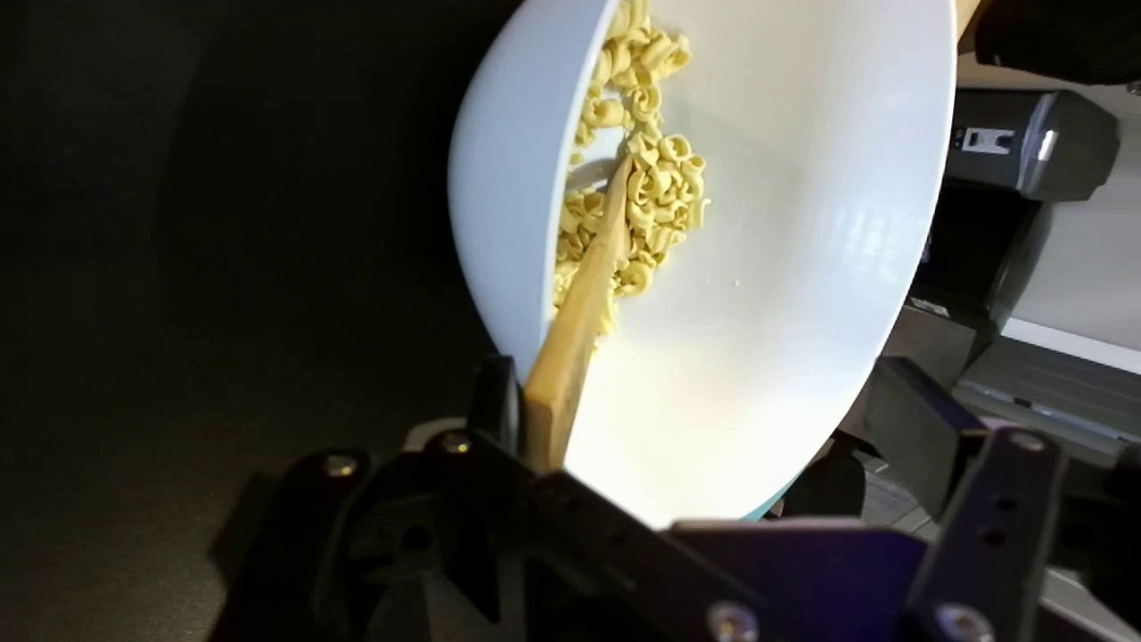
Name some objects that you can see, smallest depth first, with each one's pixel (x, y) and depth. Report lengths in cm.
1. yellow pasta piece: [602, 73], 34.8 cm
2. yellow pasta piece: [620, 57], 35.2 cm
3. yellow pasta piece: [661, 46], 35.5 cm
4. yellow pasta piece: [598, 113], 36.0 cm
5. yellow pasta piece: [635, 75], 36.6 cm
6. yellow pasta piece: [680, 56], 36.8 cm
7. white bowl: [821, 127], 37.4 cm
8. yellow pasta piece: [645, 102], 38.6 cm
9. yellow pasta piece: [646, 154], 39.0 cm
10. yellow pasta piece: [639, 218], 39.5 cm
11. yellow pasta piece: [675, 148], 40.4 cm
12. yellow pasta piece: [638, 275], 40.8 cm

